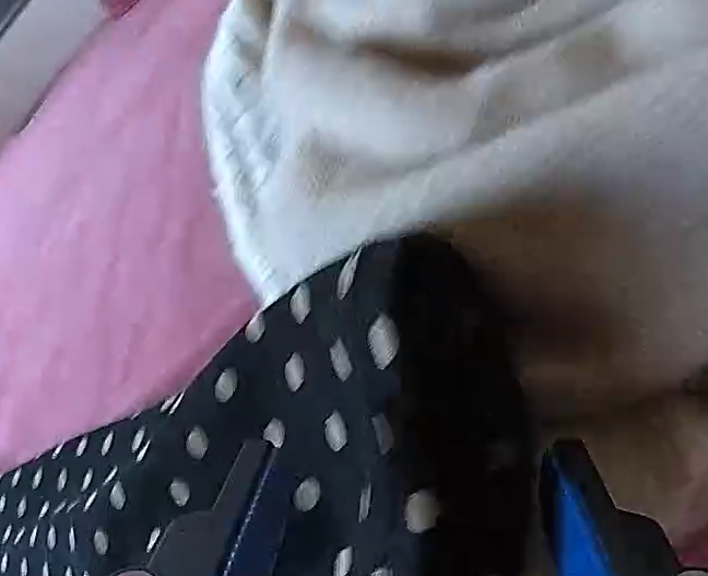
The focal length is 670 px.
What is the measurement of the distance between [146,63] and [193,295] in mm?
363

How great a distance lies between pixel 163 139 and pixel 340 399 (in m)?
0.32

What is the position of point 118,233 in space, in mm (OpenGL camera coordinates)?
(-131, 30, -360)

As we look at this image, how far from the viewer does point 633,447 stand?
0.12m

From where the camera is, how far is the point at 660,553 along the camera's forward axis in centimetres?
8.0

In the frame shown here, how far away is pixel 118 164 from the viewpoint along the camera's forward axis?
1.409 ft

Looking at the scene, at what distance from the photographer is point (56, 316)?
14.08 inches

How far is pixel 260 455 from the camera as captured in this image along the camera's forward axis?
0.11 meters

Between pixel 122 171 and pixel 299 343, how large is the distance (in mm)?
330

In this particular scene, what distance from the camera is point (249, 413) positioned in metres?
0.15

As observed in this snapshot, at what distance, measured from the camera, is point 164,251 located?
1.014 feet

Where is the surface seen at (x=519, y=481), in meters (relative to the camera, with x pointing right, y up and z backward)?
(0.028, -0.033, -0.110)

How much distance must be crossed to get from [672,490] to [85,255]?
0.35m

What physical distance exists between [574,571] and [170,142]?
35.2 cm

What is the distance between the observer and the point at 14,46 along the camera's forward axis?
1.65m

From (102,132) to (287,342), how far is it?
17.44 inches

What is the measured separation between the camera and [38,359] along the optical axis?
0.34m

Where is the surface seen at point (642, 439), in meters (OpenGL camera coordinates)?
(0.054, -0.029, -0.117)
